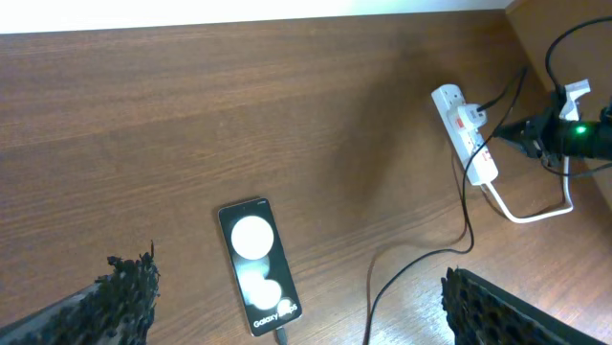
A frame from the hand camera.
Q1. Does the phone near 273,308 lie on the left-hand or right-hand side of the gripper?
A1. Left.

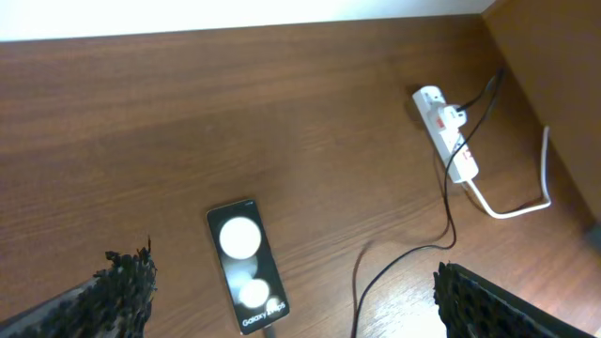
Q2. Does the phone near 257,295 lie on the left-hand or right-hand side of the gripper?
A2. Left.

